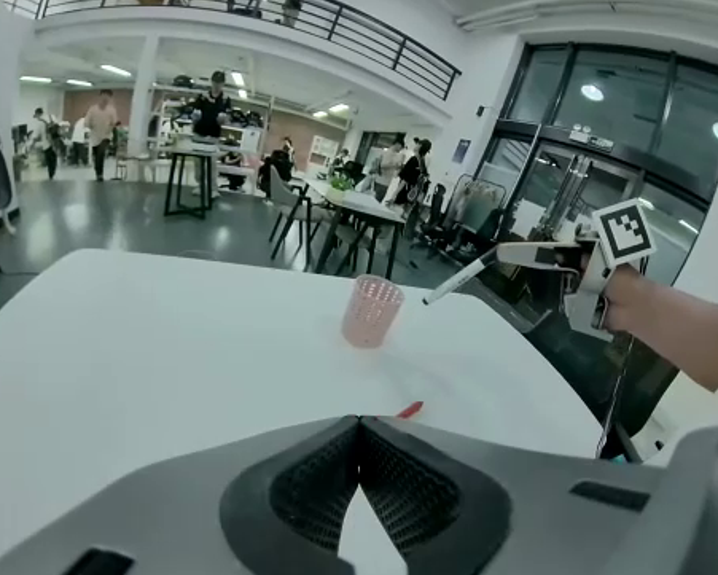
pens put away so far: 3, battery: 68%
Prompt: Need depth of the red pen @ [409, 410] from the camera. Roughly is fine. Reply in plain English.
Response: Close to 0.31 m.

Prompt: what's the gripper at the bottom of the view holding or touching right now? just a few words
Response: nothing that i can see

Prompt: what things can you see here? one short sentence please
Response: there's a white table with a pink mesh cup and a red pen-like item, another gripper with a marker, and people, tables and chairs in the background.

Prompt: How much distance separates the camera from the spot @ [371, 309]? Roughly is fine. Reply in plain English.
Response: Somewhere near 0.38 m.

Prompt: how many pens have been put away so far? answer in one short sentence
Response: 3 pens have been put away so far.

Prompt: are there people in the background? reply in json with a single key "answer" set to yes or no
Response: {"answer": "yes"}

